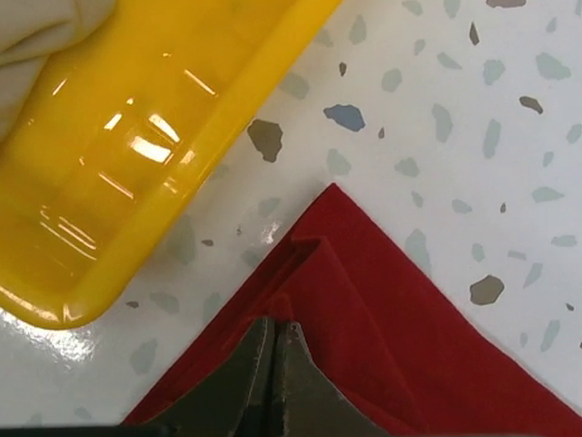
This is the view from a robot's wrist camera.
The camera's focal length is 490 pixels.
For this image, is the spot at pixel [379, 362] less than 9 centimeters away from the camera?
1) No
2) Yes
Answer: 1
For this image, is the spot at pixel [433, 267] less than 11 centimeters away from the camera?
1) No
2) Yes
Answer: 1
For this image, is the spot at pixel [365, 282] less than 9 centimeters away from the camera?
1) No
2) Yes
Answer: 1
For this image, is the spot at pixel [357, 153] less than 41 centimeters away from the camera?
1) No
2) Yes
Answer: 2
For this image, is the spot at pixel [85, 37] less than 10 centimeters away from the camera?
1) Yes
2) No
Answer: 2
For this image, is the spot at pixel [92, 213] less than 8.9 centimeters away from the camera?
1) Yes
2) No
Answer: 2
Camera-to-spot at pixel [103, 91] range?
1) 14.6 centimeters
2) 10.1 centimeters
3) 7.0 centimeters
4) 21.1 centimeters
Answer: 4
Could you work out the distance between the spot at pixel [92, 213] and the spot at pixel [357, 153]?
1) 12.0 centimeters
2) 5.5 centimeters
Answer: 1
